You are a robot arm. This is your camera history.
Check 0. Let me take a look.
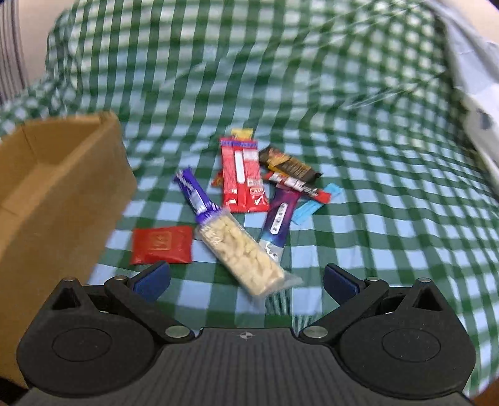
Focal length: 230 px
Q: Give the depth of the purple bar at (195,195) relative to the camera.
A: 0.307 m
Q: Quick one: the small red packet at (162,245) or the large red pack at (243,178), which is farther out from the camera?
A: the large red pack
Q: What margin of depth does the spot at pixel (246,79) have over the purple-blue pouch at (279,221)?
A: 0.158 m
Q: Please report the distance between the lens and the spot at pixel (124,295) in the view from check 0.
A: 0.071 m
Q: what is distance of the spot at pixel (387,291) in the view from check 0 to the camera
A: 0.076 m
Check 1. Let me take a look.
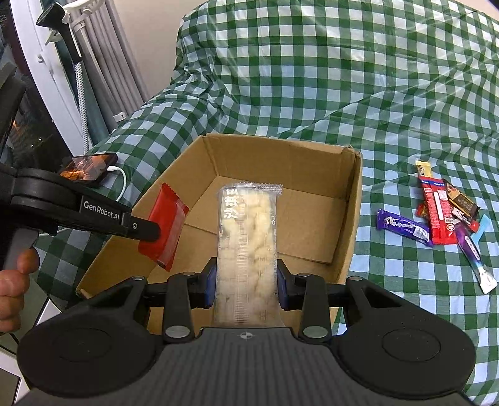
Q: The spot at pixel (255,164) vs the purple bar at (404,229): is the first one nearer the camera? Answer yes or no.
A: no
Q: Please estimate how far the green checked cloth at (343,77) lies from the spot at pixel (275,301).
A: 0.571 m
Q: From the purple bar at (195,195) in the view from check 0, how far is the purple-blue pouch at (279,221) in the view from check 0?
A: 0.116 m
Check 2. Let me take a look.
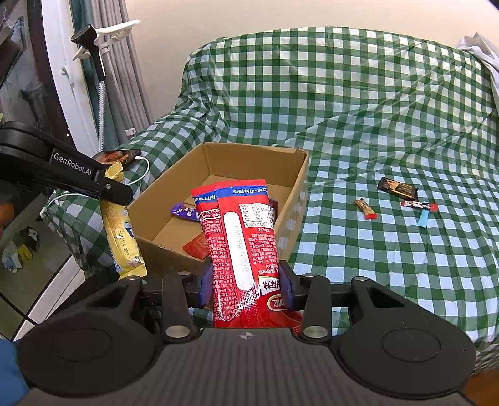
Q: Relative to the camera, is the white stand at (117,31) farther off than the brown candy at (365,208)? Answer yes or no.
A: yes
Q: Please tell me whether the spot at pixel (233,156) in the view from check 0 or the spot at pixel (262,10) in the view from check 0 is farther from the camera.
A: the spot at pixel (262,10) in the view from check 0
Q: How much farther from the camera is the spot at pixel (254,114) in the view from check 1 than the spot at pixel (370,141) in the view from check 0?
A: 0.147 m
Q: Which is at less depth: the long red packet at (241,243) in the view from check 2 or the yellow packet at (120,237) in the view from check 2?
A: the long red packet
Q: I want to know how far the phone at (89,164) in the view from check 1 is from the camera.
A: 0.355 m
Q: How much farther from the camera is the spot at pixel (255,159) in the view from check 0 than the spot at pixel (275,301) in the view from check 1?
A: 0.242 m
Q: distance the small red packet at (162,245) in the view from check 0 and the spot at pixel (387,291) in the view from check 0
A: 0.244 m
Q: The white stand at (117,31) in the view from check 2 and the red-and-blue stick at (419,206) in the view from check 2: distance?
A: 1.119 m
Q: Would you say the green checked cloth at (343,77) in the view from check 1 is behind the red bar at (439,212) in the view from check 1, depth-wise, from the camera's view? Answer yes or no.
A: yes
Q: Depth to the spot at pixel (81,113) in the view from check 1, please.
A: 0.593 m
